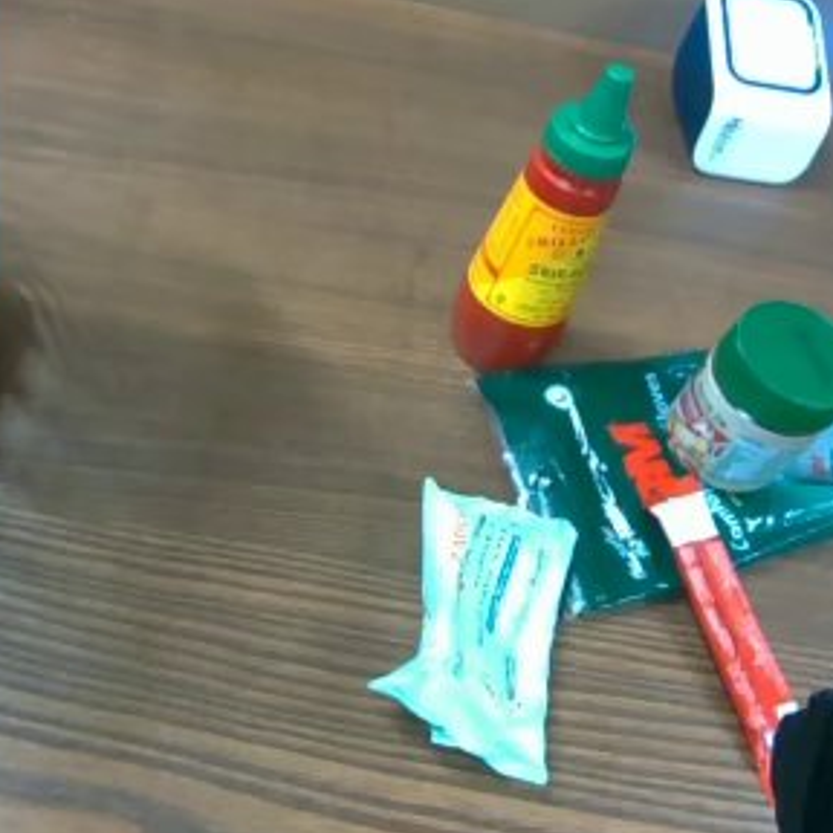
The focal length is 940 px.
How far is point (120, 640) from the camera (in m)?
0.406
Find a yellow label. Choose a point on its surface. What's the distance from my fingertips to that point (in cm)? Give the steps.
Where the fingertips would meet: at (339, 739), depth ≈ 9.5 cm
Yellow label: at (527, 273), depth ≈ 46.9 cm
Ahead = object depth - fingertip depth = 46.9 - 9.5 = 37.4 cm
Right of the fingertips ≈ 9.0 cm
Down from the fingertips ≈ -10.1 cm
Straight-line distance = √(ahead² + right² + down²) = √(37.4² + 9.0² + (-10.1)²) = 39.8 cm
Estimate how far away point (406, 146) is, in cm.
63.6
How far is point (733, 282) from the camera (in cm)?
61.2
